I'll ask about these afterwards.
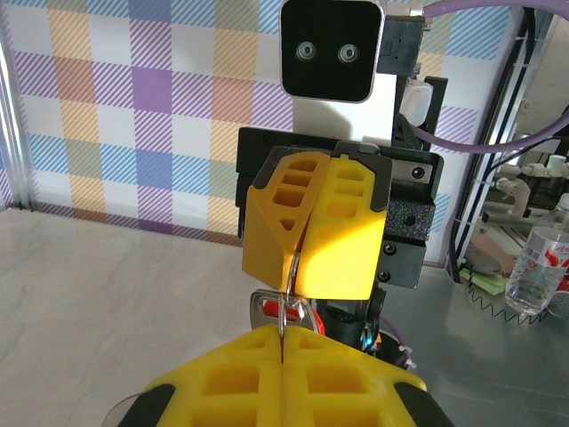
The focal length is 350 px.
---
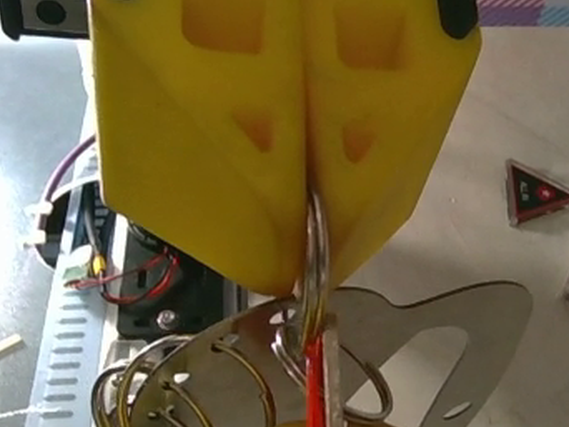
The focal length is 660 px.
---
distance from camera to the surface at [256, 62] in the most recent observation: 7.7 cm
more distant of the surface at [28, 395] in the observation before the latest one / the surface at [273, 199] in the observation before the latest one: the surface at [28, 395] in the observation before the latest one
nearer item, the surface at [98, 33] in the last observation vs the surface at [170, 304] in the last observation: the surface at [98, 33] in the last observation
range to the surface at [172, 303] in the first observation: 57.2 cm
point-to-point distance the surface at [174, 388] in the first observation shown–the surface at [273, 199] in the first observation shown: 7.3 cm
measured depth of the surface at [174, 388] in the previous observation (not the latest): 6.3 cm
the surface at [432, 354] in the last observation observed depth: 43.6 cm
